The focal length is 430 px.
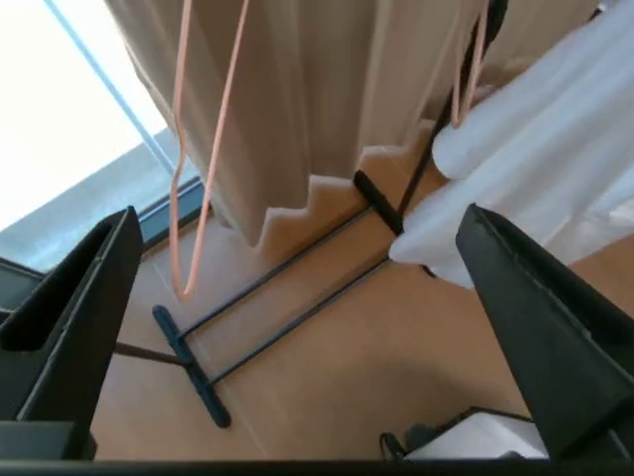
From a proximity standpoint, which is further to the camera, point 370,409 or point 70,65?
point 370,409

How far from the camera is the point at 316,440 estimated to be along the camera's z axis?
113.4 cm

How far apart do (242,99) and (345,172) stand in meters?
0.593

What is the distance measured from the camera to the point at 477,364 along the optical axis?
1215 millimetres

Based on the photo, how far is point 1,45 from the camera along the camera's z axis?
0.660 metres

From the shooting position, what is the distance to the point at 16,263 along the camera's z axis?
108.9 cm

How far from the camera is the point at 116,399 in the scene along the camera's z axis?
115.5cm

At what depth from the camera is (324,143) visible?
117.4cm

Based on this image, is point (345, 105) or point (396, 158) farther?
point (396, 158)

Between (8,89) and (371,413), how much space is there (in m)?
1.108

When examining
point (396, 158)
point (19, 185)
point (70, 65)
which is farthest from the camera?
point (396, 158)

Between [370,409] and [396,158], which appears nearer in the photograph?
[370,409]

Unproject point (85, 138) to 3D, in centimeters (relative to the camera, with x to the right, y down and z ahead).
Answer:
(-52.4, -22.7, 92.2)

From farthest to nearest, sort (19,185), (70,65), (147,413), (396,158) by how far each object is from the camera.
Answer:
(396,158), (147,413), (19,185), (70,65)

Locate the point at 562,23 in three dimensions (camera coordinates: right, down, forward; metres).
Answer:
(0.764, -0.676, 1.432)

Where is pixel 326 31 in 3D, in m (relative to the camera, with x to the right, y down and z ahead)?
(0.016, -0.377, 0.787)

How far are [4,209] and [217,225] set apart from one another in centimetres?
57.5

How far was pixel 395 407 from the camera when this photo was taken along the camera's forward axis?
116.8cm

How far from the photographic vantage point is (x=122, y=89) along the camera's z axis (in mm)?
871

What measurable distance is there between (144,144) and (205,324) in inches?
20.87

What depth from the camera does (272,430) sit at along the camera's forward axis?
1.140 m

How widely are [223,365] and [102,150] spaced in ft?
2.154

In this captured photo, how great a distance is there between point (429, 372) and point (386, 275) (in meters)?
0.288
